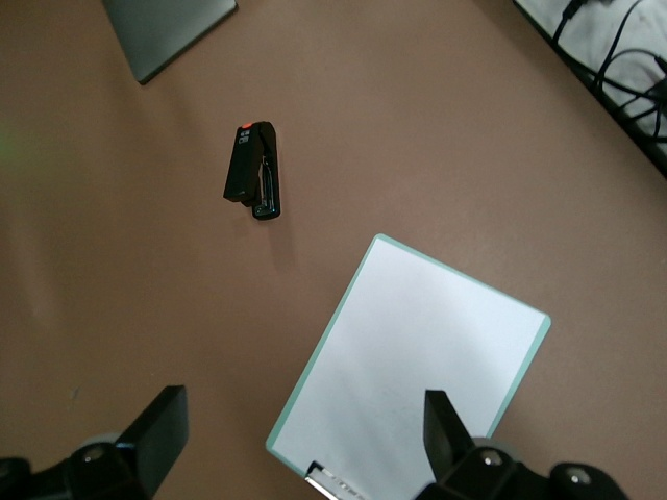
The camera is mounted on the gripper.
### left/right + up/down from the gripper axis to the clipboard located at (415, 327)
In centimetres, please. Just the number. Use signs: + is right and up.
[+10.7, -6.6]

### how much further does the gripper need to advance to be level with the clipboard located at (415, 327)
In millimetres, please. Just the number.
306

